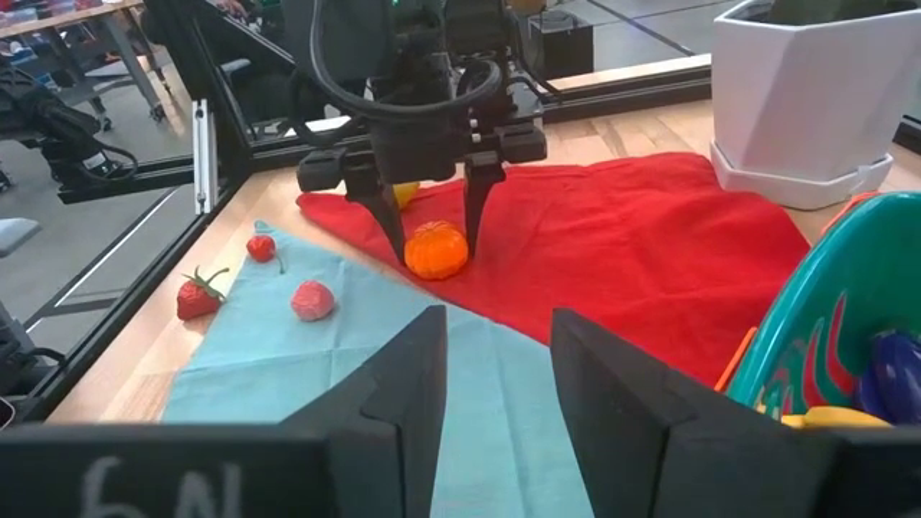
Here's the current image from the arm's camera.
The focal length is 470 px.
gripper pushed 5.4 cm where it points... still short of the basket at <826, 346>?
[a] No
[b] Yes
[b] Yes
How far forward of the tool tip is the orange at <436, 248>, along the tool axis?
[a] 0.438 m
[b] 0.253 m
[b] 0.253 m
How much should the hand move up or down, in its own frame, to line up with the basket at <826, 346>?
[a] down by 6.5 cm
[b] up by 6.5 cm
[a] down by 6.5 cm
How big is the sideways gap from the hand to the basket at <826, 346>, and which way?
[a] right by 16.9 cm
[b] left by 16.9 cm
[a] right by 16.9 cm
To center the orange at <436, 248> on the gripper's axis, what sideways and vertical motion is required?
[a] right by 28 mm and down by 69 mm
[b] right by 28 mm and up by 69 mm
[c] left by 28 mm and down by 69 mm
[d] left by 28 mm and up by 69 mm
[c] left by 28 mm and down by 69 mm
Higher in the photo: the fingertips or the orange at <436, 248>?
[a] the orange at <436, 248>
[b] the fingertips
[a] the orange at <436, 248>
